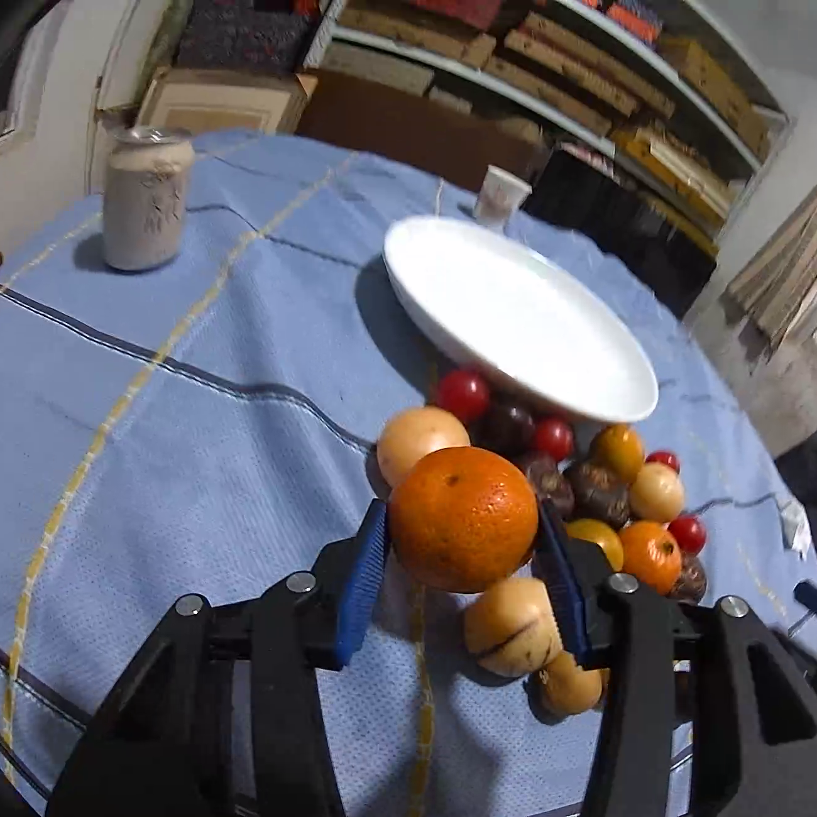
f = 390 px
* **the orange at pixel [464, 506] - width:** 4.4 cm
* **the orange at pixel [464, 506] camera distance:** 10.6 cm
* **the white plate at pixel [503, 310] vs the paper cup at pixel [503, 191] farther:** the paper cup
